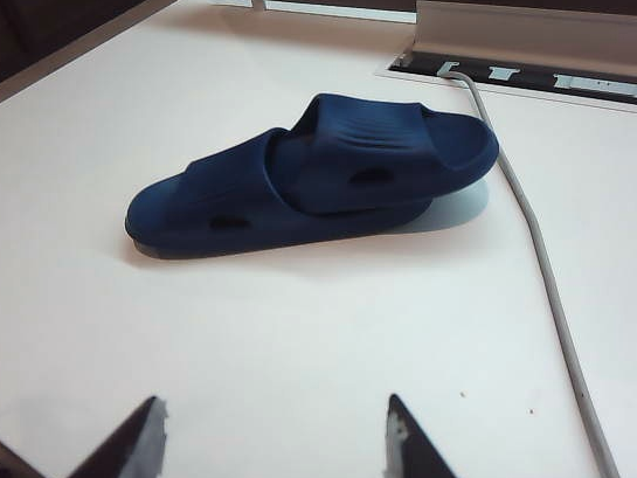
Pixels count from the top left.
Q: The slipper at (357,154) sideways from the fingers: how far in millimetres? A rough figure will do. Spell it out.
A: Twenty-seven millimetres right.
Q: Distance from the jaw tips to the slipper at (357,154) along the approach axis in millimetres? A rough figure will do. Spell it out.
A: Three hundred eight millimetres.
